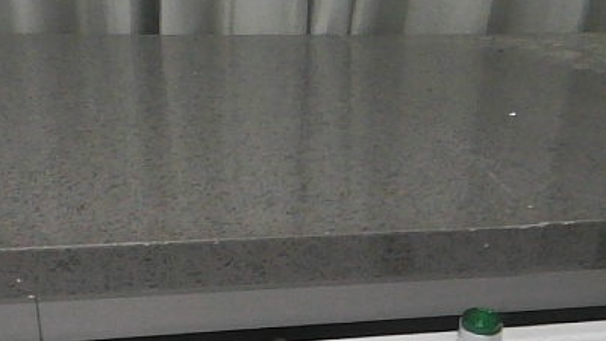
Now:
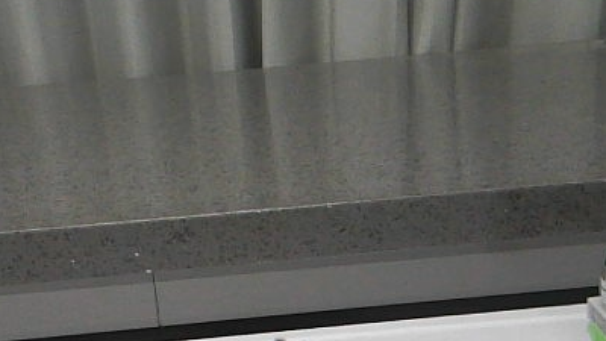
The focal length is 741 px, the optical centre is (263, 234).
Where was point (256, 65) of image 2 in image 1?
[153, 31]
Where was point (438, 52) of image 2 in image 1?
[336, 35]
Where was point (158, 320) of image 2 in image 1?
[37, 338]
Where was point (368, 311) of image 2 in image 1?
[249, 333]
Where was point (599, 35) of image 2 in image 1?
[487, 31]
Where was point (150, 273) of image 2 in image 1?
[32, 298]
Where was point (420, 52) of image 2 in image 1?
[319, 32]
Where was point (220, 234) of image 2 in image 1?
[106, 263]
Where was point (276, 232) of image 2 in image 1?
[162, 264]
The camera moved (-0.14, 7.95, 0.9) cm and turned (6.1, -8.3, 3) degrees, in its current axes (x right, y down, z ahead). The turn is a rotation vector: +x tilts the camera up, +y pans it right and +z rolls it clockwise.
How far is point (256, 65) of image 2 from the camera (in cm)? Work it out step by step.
In image 1: (153, 31)
Lens distortion: small
With the camera's turn undone = (153, 31) rotated by (-6.1, 8.3, -3) degrees = (254, 119)
Disparity in y = 119 − 65 = 54 px
Pixels from centre = 119 − 234 = -115 px
Depth = (focal length × move down − pixels from centre × move ahead) / disparity = (741 × 7.95 − (-115) × 0.9) / 54 = (5890.95 − (-103.5)) / 54 = 5994.45 / 54 = 111.0 cm
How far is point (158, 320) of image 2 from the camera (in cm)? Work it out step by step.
In image 1: (37, 338)
Lens distortion: small
With the camera's turn undone = (37, 338) rotated by (-6.1, 8.3, -3) degrees = (154, 424)
Disparity in y = 424 − 320 = 104 px
Pixels from centre = 424 − 234 = 190 px
Depth = (focal length × move down − pixels from centre × move ahead) / disparity = (741 × 7.95 − 190 × 0.9) / 104 = (5890.95 − 171) / 104 = 5719.95 / 104 = 55.0 cm
